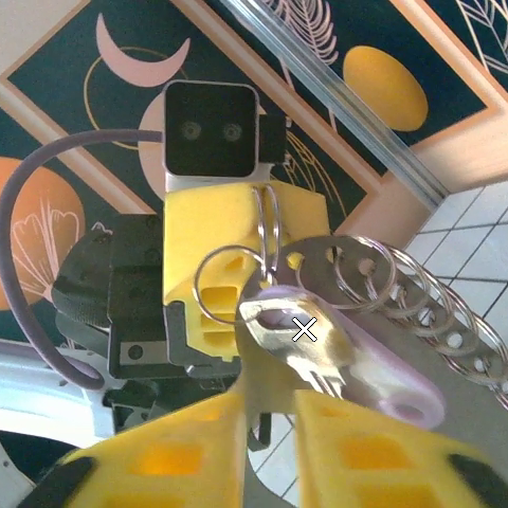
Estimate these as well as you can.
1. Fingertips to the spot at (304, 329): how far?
2.4cm
